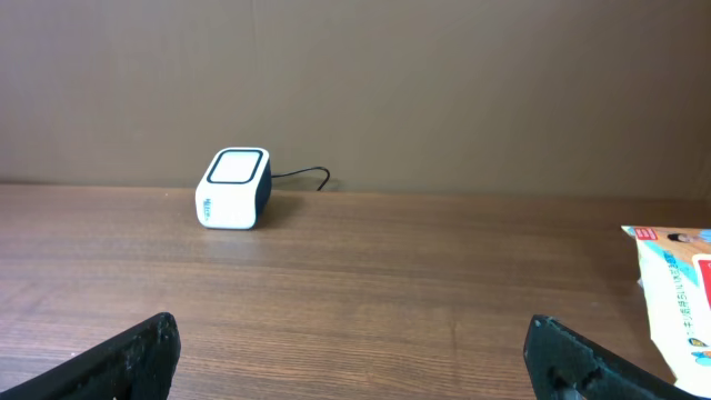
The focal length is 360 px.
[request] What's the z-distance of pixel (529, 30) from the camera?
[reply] approx. 51.8 cm
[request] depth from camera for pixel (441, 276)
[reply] approx. 41.7 cm
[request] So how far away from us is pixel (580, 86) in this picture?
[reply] approx. 54.0 cm
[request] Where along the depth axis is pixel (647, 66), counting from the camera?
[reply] approx. 52.0 cm
